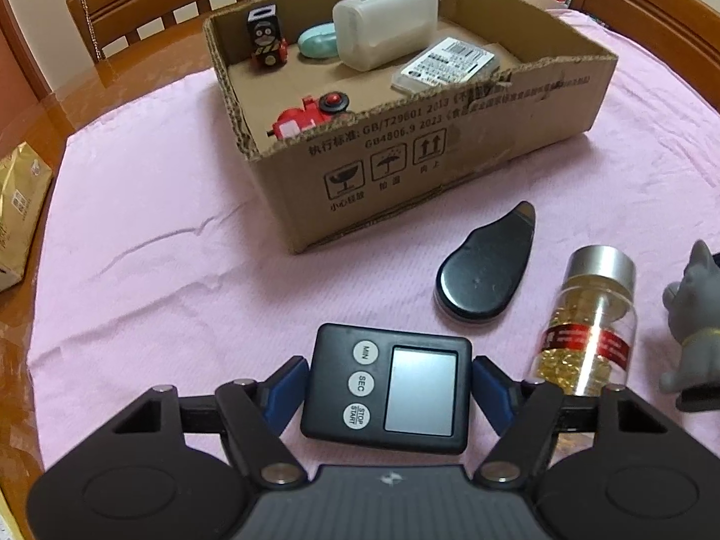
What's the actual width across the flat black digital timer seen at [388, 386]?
~0.066 m

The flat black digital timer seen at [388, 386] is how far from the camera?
~0.145 m

